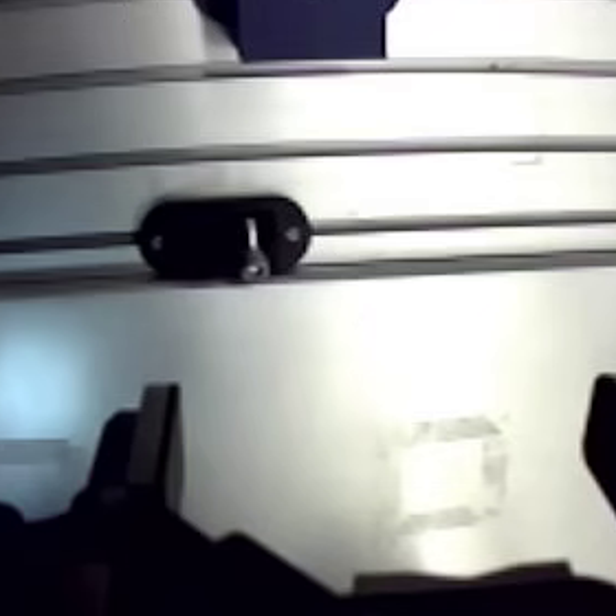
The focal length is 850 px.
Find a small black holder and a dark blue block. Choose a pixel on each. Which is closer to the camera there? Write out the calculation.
Small black holder: pixel (192, 229), depth ≈ 50.6 cm
Dark blue block: pixel (337, 16), depth ≈ 40.1 cm
Depths: 40.1 < 50.6
Closer to the camera: dark blue block
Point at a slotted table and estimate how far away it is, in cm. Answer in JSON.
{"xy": [588, 122], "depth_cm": 49.8}
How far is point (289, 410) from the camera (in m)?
0.559
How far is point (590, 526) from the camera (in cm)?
61.7
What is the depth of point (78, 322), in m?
0.524
